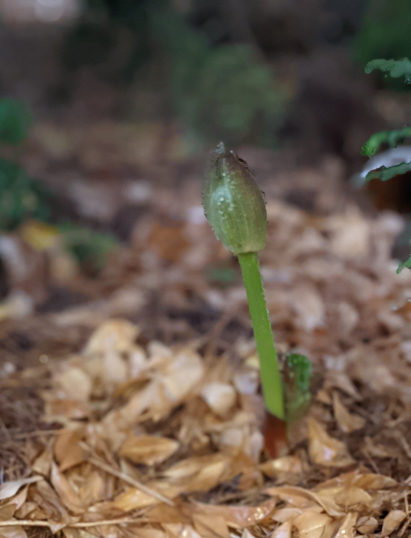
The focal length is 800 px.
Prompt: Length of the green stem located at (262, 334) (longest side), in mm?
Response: Maybe 82 mm.

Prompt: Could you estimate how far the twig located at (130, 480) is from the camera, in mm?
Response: Roughly 417 mm.

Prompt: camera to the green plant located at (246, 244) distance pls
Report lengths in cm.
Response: The green plant located at (246, 244) sits about 36.6 cm away.

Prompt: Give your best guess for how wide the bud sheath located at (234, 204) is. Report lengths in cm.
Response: I'd say 2.7 cm.

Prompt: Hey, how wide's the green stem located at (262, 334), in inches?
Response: Probably around 0.3 in.

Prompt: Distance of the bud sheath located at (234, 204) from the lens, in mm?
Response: I'd say 356 mm.

